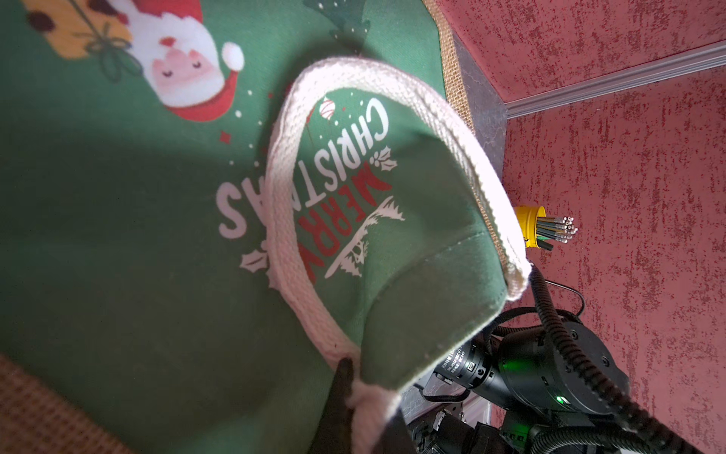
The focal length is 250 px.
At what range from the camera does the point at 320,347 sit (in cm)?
10.1

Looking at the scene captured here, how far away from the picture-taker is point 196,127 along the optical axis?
93mm

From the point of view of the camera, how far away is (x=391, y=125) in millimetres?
139

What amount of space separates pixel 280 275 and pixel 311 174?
4.8cm

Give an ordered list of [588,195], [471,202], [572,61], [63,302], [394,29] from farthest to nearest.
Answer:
[588,195] > [572,61] > [394,29] > [471,202] > [63,302]

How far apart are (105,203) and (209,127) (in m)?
0.040

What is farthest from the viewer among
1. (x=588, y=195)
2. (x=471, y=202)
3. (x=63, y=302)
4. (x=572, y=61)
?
(x=588, y=195)

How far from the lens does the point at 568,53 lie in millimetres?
572

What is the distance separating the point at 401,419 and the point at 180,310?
81mm

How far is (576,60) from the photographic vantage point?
588 mm

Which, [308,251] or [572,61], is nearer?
[308,251]

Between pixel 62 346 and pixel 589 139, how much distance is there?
92.0cm

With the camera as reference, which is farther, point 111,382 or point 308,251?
point 308,251

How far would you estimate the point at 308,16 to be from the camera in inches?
4.92

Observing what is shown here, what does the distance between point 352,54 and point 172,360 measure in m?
0.159

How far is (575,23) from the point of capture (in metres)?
0.501

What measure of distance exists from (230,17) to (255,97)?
2.7 centimetres

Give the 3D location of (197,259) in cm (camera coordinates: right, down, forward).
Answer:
(-6.0, 1.2, 9.5)

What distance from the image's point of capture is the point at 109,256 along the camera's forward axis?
0.260 feet

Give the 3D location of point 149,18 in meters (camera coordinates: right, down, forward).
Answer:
(-0.068, -0.062, 0.082)

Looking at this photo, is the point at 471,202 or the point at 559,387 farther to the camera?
the point at 559,387

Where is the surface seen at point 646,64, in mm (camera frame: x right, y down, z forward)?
(642, -338, 570)

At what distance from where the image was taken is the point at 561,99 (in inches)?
27.38
